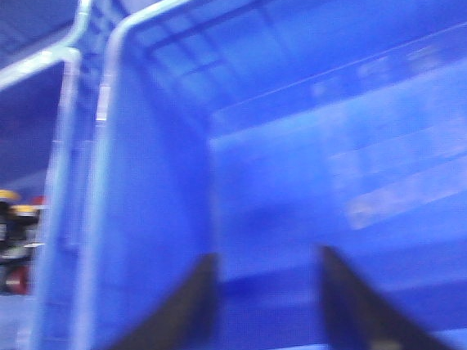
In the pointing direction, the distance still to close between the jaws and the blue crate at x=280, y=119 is 14.3 inches.
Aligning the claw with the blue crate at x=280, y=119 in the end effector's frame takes 0.8 inches to the right and 1.5 inches down.
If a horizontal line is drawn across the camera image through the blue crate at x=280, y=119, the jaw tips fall below it.
